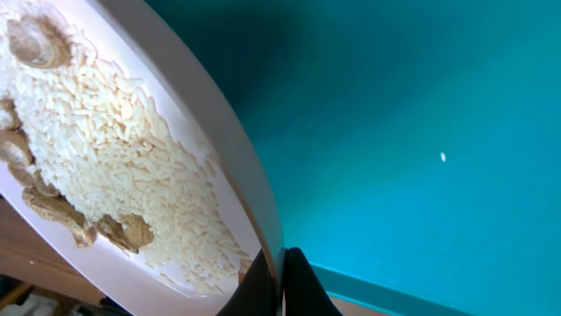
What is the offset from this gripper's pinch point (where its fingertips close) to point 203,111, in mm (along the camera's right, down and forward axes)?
(-16, -44, -32)

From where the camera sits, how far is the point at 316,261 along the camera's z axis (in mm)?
256

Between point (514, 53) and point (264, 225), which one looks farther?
point (514, 53)

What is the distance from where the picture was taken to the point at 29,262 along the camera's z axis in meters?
0.41

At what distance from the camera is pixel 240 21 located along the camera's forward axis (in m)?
0.17

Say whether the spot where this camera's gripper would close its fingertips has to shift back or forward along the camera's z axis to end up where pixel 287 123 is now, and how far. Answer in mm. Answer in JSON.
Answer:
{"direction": "forward", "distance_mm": 99}

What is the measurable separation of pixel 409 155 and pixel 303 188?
0.08m

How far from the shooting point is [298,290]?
2.53 inches

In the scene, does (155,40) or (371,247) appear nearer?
(155,40)

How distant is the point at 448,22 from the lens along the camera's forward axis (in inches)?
5.65

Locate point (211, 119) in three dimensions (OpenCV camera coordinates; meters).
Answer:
(-0.016, -0.009, 0.064)

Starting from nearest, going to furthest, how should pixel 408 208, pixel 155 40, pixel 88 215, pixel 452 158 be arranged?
pixel 155 40
pixel 88 215
pixel 452 158
pixel 408 208

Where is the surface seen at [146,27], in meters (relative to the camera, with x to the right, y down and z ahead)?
(-0.028, -0.027, 0.059)

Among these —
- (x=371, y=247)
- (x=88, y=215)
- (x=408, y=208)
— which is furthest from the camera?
(x=371, y=247)

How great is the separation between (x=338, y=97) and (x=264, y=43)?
2.21 inches

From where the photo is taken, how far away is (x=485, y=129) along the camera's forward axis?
16.5 centimetres

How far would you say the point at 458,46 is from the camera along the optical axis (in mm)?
148

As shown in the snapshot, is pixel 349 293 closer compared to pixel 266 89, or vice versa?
pixel 266 89

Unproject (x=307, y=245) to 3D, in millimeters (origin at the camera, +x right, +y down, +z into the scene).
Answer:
(22, 75, 248)

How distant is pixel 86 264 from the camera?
5.82 inches

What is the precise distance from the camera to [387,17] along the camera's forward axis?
0.489ft

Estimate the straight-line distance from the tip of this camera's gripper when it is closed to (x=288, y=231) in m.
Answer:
0.15

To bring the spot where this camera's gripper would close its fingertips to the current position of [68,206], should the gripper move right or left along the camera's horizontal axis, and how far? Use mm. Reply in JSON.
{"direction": "left", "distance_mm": 96}

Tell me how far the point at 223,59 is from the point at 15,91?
0.11 meters

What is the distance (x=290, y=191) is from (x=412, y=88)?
0.11 metres

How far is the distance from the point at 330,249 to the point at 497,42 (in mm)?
183

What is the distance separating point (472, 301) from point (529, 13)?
216 millimetres
